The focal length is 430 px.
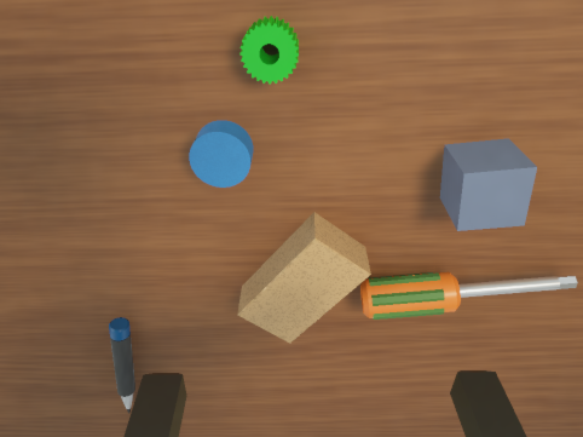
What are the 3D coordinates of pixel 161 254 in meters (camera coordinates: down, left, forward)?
(0.022, 0.079, 0.262)

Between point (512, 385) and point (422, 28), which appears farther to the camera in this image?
point (512, 385)

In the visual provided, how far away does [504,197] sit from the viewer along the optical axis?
199 mm

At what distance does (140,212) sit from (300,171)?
3.72 inches

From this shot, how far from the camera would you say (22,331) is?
0.302m

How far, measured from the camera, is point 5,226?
0.252 m

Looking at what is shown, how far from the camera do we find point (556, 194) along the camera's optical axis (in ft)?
0.767

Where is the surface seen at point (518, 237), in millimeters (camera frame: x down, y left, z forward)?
(11, -132, 250)

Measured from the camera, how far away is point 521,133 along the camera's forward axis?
8.46 inches

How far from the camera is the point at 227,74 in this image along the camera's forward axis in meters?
0.201

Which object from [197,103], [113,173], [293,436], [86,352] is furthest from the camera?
[293,436]

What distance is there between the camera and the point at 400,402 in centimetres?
34.0

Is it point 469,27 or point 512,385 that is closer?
point 469,27

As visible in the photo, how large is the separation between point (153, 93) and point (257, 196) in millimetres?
74

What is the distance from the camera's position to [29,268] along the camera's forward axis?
27.0cm

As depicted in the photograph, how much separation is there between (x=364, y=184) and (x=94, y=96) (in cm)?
14.3

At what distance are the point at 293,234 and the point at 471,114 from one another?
112mm

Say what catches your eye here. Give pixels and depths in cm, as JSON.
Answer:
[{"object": "screwdriver", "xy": [440, 292], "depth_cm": 24.5}, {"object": "box", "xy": [304, 279], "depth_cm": 23.6}, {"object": "cap", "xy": [221, 154], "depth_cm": 20.7}, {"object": "marker", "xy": [122, 360], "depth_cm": 29.8}, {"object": "block", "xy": [486, 184], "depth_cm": 19.5}, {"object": "gear", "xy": [265, 61], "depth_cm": 18.5}]
